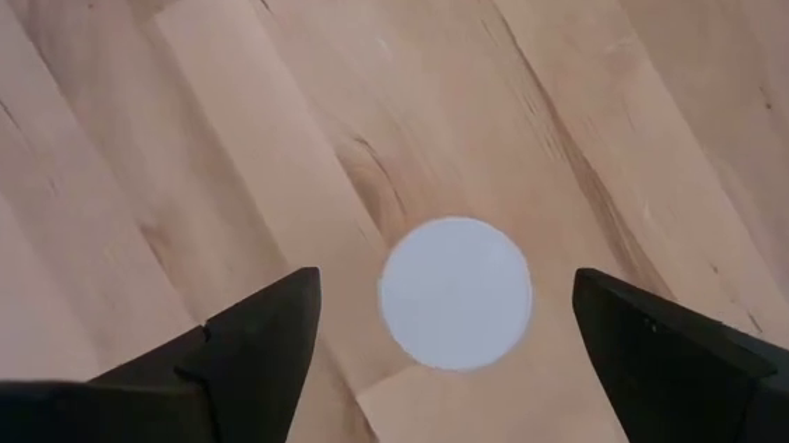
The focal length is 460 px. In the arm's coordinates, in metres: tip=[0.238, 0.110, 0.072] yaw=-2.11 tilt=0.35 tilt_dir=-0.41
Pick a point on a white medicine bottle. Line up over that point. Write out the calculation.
White medicine bottle: pixel (453, 295)
Where the gripper would land: (449, 269)
Error right in the image ≈ 0.001 m
Error up in the image ≈ -0.008 m
Image right, in the arm's axes = (cos(yaw), sin(yaw)) = (cos(-2.11), sin(-2.11)) = (-0.513, -0.858)
Image up, in the arm's axes = (-sin(yaw), cos(yaw)) = (0.858, -0.513)
Move = error right * image right + error up * image up = 0.001 * (-0.513, -0.858) + (-0.008) * (0.858, -0.513) = (-0.007, 0.003) m
Target = tip + move = (0.238, 0.110) + (-0.007, 0.003) = (0.231, 0.113) m
Distance to move = sqrt((-0.007)^2 + 0.003^2) = 0.008 m
Lined up before the move (within 0.02 m)? 0.008 < 0.02, so yes
